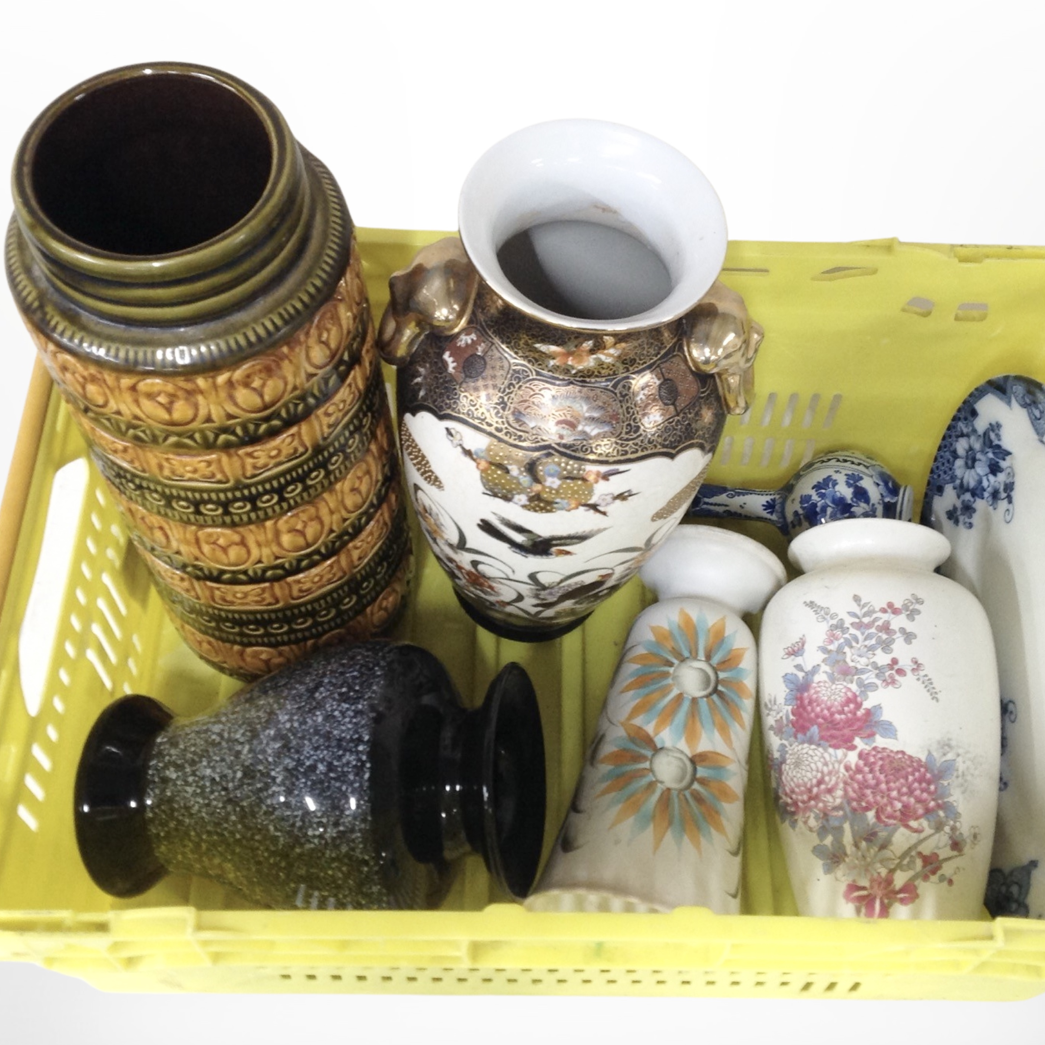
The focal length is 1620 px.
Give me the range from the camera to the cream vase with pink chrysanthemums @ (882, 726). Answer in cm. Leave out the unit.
76.4
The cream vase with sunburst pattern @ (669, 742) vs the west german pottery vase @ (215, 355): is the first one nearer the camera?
no
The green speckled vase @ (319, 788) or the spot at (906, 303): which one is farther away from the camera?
spot at (906, 303)
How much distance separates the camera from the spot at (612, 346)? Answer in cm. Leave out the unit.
68.2
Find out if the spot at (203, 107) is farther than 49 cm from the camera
yes
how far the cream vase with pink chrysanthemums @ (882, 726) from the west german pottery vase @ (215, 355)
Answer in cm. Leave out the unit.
35.3
